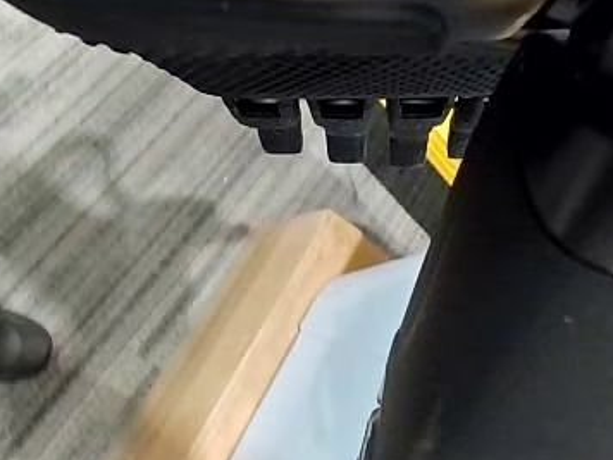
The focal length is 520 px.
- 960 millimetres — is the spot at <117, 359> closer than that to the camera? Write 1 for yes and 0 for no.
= 1
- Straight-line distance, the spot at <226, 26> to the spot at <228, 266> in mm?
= 583
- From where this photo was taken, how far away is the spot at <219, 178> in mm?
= 636
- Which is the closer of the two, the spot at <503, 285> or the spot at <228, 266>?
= spot at <503, 285>
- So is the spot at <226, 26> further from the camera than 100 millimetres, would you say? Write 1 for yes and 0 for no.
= 0
